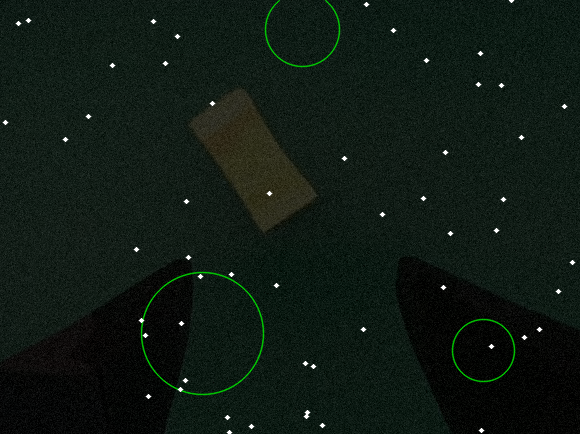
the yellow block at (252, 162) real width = 1 inch.
